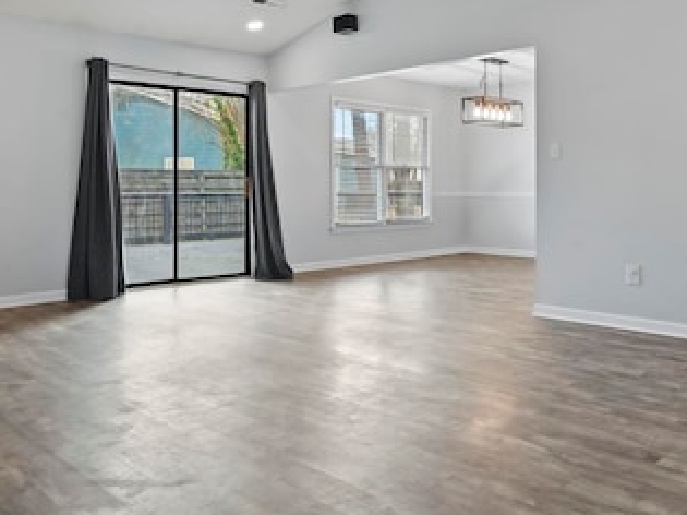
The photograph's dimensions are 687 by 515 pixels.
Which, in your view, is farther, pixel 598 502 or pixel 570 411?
pixel 570 411

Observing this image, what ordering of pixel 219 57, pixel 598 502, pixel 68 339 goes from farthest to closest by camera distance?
pixel 219 57, pixel 68 339, pixel 598 502

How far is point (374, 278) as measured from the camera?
7.92m

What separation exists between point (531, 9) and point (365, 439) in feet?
12.7

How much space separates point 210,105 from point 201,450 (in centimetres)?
550

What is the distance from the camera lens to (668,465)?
267 cm

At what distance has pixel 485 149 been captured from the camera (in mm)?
10518

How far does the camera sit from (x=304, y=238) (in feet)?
27.9

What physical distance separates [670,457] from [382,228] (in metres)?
6.90

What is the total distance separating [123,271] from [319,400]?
3963mm

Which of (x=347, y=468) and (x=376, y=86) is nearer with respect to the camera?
(x=347, y=468)

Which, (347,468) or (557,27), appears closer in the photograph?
(347,468)

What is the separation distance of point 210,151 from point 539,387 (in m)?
5.18

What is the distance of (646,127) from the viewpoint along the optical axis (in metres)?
4.74

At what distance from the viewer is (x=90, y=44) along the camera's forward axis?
6368mm

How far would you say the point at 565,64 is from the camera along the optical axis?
5087mm

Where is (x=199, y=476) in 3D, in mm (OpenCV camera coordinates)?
(-547, 817, 2609)

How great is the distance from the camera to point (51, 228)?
6.30 meters

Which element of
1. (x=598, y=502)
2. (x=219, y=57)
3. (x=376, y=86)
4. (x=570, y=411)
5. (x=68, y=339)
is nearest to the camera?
(x=598, y=502)

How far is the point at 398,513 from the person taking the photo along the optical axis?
7.58 ft

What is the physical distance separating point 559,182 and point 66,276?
4646 millimetres

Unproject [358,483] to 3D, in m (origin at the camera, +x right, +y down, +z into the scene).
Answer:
(0.06, 0.82, 2.54)

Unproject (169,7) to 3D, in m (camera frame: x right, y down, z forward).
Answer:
(-1.69, -2.43, 6.15)
